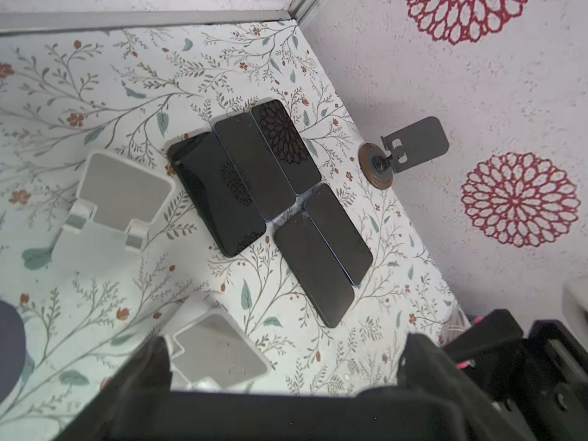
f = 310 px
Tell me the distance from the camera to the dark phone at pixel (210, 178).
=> Around 0.389 metres
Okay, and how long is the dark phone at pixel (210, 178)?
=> Around 0.146 metres
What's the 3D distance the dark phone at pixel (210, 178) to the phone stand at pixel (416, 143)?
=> Around 0.366 metres
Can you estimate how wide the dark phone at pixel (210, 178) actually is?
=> Around 0.069 metres
